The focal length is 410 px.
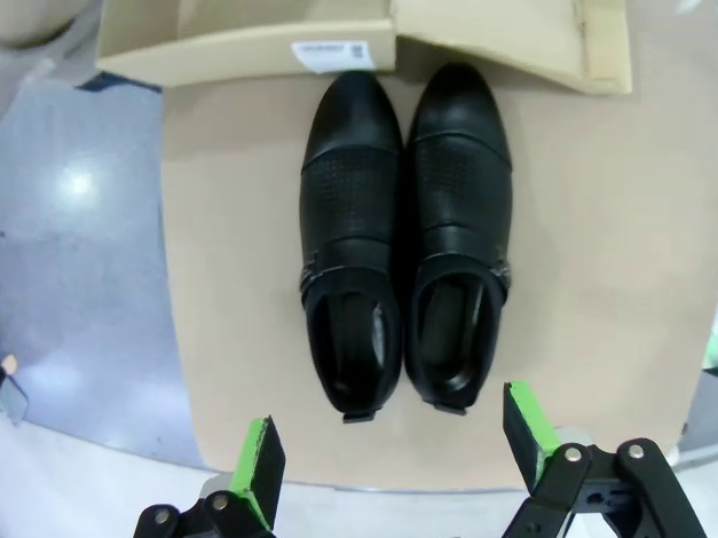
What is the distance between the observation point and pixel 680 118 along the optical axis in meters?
0.31

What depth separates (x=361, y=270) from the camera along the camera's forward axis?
0.907 feet

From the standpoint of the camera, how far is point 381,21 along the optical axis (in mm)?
215

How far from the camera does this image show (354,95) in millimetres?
309

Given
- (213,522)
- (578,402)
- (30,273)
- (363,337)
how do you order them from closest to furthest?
(213,522), (363,337), (578,402), (30,273)

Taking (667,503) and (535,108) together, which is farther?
(535,108)

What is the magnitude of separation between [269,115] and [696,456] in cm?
213.7

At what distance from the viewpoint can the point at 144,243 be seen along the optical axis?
1.29 metres

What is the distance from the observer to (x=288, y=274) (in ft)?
1.24

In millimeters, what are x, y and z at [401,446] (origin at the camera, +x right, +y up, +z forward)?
(45, -189, 410)

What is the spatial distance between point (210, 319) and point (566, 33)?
44.0 centimetres

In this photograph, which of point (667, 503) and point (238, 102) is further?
point (238, 102)

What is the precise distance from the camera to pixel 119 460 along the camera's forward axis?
150.3 cm

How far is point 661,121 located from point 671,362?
0.854 feet

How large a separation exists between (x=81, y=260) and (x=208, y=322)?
1.30m

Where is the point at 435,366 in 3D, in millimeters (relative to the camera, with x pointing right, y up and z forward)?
(64, -81, 333)

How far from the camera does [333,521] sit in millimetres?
1452

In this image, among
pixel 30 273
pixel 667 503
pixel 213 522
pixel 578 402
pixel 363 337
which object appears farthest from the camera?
pixel 30 273

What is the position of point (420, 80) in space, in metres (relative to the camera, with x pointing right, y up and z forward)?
(0.052, 0.163, 0.330)

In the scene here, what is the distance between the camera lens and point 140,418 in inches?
57.69

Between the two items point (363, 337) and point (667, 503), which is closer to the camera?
point (667, 503)

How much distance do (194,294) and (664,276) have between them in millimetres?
480

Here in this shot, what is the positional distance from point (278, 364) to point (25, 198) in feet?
5.26
